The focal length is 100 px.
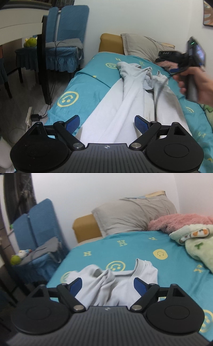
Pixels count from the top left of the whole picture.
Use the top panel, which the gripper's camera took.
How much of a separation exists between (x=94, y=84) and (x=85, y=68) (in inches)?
7.30

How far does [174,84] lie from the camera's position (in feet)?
1.84

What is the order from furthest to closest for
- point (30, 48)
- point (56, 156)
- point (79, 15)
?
point (79, 15) → point (30, 48) → point (56, 156)

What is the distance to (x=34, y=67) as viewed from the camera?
773 mm

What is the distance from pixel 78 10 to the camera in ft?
2.62

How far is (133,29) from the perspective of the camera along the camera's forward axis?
3.005ft

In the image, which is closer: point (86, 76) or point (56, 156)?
point (56, 156)

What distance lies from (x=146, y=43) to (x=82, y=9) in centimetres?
81.2

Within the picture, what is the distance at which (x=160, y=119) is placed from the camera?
0.756 ft

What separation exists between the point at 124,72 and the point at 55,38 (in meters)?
1.08

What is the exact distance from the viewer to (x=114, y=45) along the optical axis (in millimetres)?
907

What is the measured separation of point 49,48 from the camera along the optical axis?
675 millimetres

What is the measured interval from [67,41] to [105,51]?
42.3cm

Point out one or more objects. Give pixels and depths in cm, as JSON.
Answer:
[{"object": "dark table leg", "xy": [44, 64], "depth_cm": 54.1}, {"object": "teal smiley-print bed sheet", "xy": [82, 85], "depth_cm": 34.4}, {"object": "power strip", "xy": [30, 116], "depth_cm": 53.2}, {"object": "pale grey T-shirt", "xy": [120, 106], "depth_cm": 24.1}]

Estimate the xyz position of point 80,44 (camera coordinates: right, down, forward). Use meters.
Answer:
(-0.270, -0.493, 0.888)

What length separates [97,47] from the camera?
42.35 inches

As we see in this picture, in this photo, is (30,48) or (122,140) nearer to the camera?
(122,140)

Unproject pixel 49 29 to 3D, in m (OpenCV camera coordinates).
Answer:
(-0.703, -0.771, 0.869)
